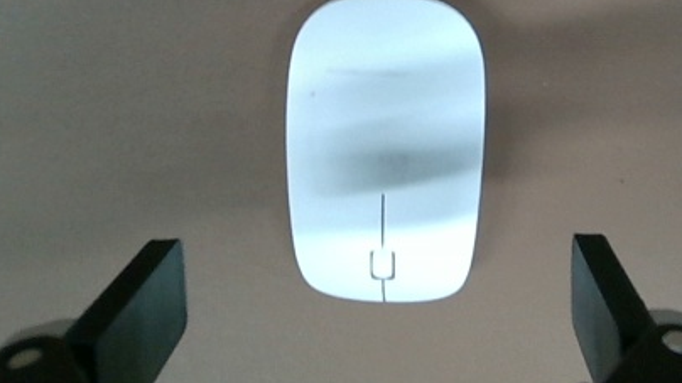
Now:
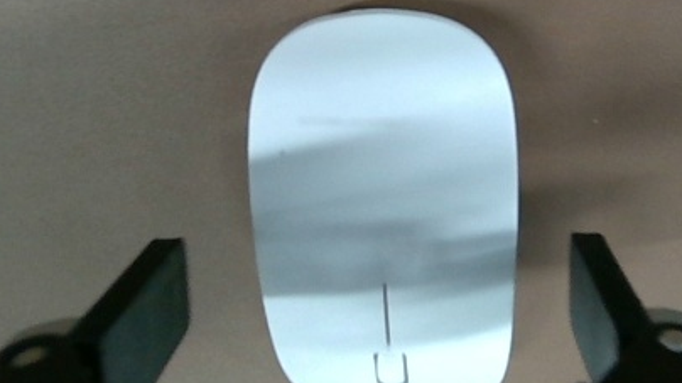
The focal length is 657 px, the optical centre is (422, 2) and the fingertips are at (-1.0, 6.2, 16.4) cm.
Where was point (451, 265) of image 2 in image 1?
[434, 180]
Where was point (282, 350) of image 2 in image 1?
[298, 250]
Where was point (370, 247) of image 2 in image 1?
[374, 164]
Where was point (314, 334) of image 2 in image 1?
[327, 236]
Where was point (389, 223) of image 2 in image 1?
[390, 145]
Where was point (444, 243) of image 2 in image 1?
[430, 163]
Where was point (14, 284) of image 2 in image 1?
[83, 194]
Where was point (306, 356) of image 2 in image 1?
[317, 254]
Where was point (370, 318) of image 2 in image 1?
[370, 222]
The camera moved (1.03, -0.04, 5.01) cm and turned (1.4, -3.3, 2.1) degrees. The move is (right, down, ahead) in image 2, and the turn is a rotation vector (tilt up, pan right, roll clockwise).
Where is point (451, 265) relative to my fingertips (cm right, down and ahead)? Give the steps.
Same point in image 1: (434, 180)
Lens distortion: small
With the camera's turn undone = (434, 180) rotated by (-1.4, 3.3, -2.1) degrees = (479, 197)
Shift in y = 197 - 265 = -68 px
Pixels from centre = 197 - 2 = 195 px
Depth = (focal length × move down - pixels from centre × move ahead) / shift = (657 × (-0.04) - 195 × 5.01) / (-68) = (-26.28 - 976.95) / (-68) = -1003.23 / (-68) = 14.8 cm
Right of the camera = (x - centre x) × depth / focal length = (451 - 422) × 14.8 / 657 = 0.7 cm
Down from the camera = (y - centre y) × depth / focal length = (265 - 2) × 14.8 / 657 = 5.9 cm
Offset = (right, down, depth) - fingertips = (0.7, 5.9, 14.8) - (-1.0, 6.2, 16.4) = (1.7, -0.3, -1.6) cm
Between the fingers? yes
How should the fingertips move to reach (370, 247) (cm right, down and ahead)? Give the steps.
Same point in image 1: (374, 164)
Lens distortion: small
With the camera's turn undone = (374, 164) rotated by (-1.4, 3.3, -2.1) degrees = (418, 182)
Shift in y = 182 - 247 = -65 px
Pixels from centre = 182 - 2 = 180 px
Depth = (focal length × move down - pixels from centre × move ahead) / shift = (657 × (-0.04) - 180 × 5.01) / (-65) = (-26.28 - 901.8) / (-65) = -928.08 / (-65) = 14.3 cm
Right of the camera = (x - centre x) × depth / focal length = (370 - 422) × 14.3 / 657 = -1.1 cm
Down from the camera = (y - centre y) × depth / focal length = (247 - 2) × 14.3 / 657 = 5.3 cm
Offset = (right, down, depth) - fingertips = (-1.1, 5.3, 14.3) - (-1.0, 6.2, 16.4) = (-0.1, -0.9, -2.1) cm
Between the fingers? maybe
